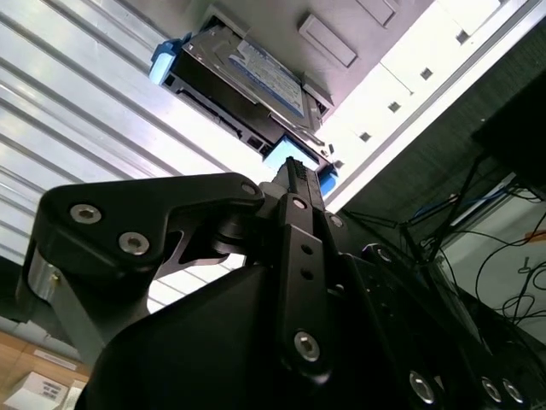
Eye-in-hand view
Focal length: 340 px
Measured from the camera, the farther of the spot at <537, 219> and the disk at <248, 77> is the spot at <537, 219>.
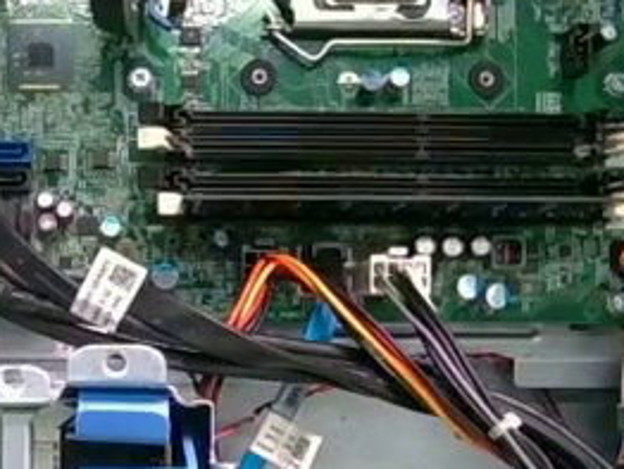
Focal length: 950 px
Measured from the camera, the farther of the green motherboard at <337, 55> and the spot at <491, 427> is the green motherboard at <337, 55>.
